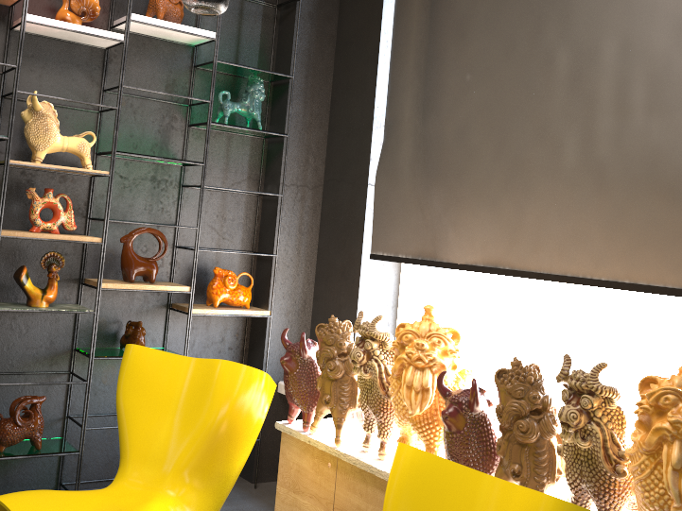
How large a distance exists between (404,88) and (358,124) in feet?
1.36

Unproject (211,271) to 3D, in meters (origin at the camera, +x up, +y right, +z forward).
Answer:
(-0.09, -0.73, 4.74)

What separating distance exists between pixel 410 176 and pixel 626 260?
1341 millimetres

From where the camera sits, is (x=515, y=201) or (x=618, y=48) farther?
(x=515, y=201)

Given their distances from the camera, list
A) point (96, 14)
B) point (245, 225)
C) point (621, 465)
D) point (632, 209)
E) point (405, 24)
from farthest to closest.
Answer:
1. point (245, 225)
2. point (405, 24)
3. point (96, 14)
4. point (632, 209)
5. point (621, 465)

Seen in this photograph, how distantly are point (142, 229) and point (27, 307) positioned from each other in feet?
2.21

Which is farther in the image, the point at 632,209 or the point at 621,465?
the point at 632,209

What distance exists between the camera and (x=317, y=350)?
12.1 feet

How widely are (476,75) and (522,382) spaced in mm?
1697

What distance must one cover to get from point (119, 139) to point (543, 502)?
318 centimetres

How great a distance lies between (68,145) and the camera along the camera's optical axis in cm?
402

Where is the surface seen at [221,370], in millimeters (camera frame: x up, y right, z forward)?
(-440, -459, 3275)

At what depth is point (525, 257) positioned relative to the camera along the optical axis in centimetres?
363

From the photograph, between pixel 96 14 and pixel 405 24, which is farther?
pixel 405 24

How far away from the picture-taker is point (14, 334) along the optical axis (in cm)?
415

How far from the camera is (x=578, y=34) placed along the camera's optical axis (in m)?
3.44

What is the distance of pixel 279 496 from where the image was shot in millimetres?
3966

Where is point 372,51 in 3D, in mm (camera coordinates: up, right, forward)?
(1142, 176, 4599)

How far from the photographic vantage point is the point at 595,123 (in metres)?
3.36

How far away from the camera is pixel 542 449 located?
108 inches

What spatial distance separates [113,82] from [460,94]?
5.95ft

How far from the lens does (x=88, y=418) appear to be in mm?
4399

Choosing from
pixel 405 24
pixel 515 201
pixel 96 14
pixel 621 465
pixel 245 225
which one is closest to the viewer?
pixel 621 465
